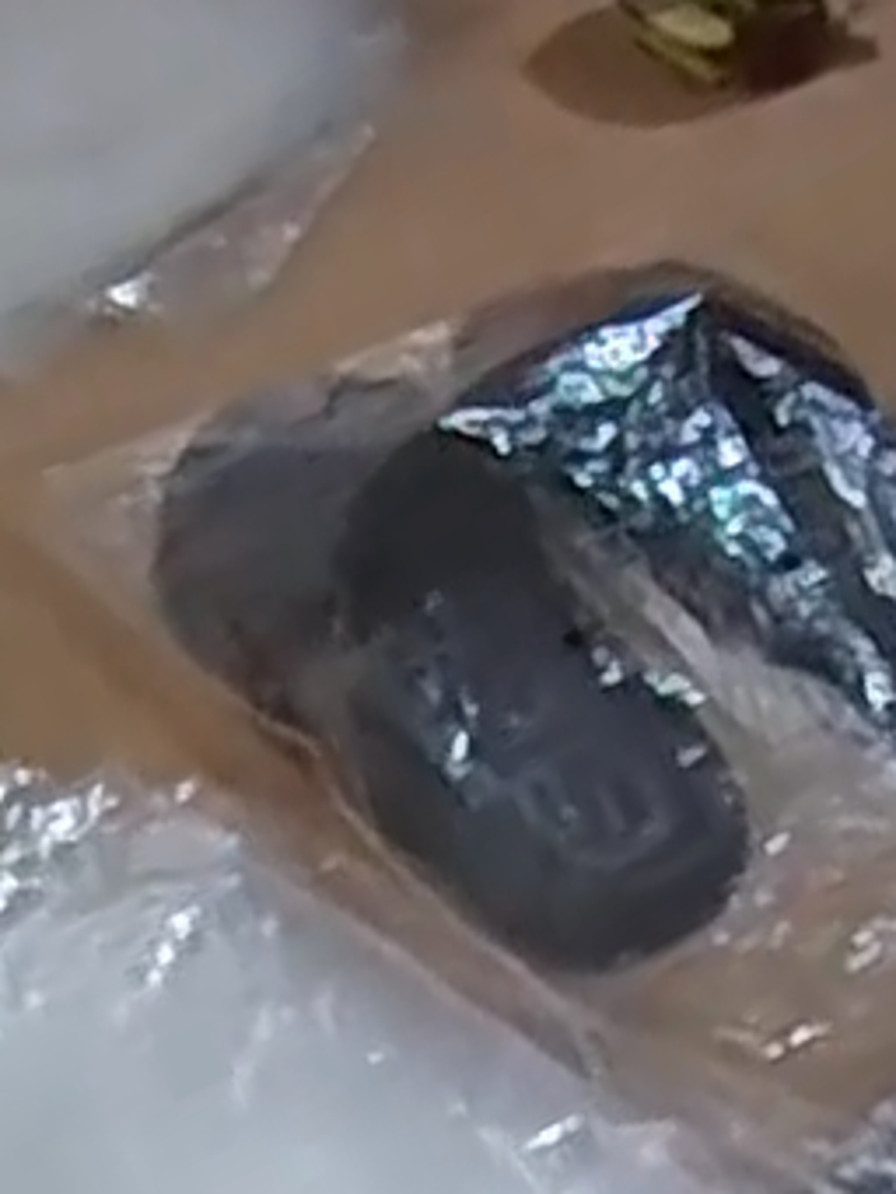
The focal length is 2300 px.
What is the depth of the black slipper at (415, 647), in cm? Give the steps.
Opposite edges: (223, 440), (714, 920)
True span across the view ≈ 21.0 cm
Span in pixels = sqrt((714 - 223)^2 + (920 - 440)^2) = 687 px
Depth = focal length * true span / span in pixels = 2300 * 21.0 / 687 = 70.3 cm
